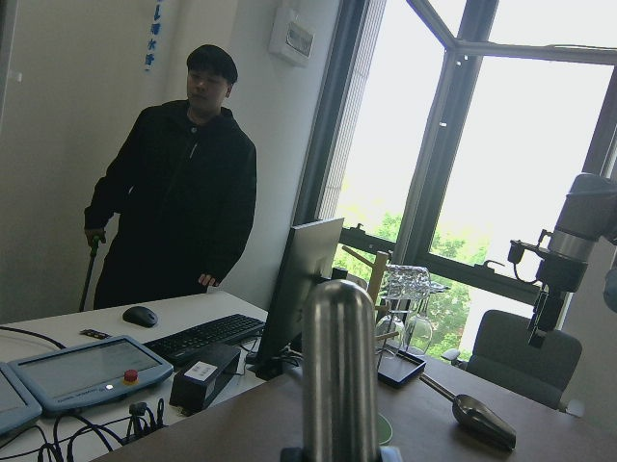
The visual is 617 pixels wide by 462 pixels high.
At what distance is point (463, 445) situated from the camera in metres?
0.916

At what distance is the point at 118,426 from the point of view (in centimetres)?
85.5

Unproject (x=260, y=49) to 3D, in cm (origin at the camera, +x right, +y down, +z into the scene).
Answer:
(-26.1, -100.0, 243.2)

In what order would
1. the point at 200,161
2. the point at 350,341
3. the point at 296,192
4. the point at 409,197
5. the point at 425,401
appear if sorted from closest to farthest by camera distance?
1. the point at 350,341
2. the point at 425,401
3. the point at 409,197
4. the point at 200,161
5. the point at 296,192

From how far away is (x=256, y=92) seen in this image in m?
2.494

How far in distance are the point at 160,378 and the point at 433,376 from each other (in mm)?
710

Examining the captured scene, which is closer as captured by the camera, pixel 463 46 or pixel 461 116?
pixel 463 46

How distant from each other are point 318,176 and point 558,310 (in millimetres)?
2440

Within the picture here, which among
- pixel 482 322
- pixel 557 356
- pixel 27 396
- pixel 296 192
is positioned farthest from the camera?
pixel 296 192

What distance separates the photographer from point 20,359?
38.32 inches

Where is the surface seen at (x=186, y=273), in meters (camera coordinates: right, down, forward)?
(-0.481, 0.158, 1.764)

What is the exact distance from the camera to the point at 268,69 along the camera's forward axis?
2.525m

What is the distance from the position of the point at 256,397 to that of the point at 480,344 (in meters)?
1.566

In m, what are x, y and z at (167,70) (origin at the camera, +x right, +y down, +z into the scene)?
(-0.748, -0.862, 2.369)

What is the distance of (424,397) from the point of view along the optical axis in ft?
3.571

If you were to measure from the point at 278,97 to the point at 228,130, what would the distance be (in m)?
1.037

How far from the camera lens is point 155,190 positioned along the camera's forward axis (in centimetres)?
167.6

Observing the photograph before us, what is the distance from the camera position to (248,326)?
145.9cm

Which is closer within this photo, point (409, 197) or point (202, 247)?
point (409, 197)

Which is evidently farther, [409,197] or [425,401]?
[409,197]

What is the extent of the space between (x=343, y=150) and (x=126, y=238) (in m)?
1.873

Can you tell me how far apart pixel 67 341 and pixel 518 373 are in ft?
6.064

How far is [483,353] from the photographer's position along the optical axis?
2.143 m
